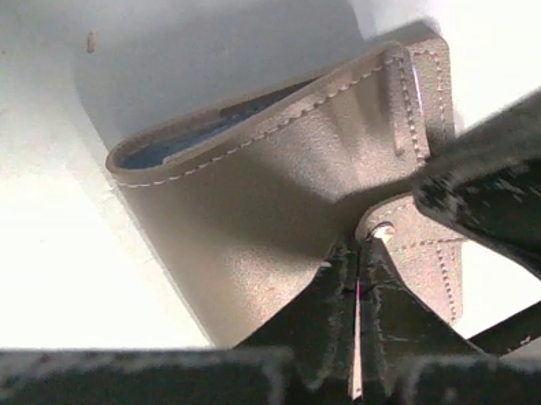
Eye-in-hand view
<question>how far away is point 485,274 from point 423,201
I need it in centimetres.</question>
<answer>Somewhere around 9.1 centimeters.</answer>
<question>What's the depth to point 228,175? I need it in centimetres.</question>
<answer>13.2 centimeters or so.</answer>
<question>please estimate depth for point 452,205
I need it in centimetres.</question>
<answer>Close to 12.0 centimeters.</answer>
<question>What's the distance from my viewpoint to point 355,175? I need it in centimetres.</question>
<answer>Somewhere near 14.2 centimeters.</answer>
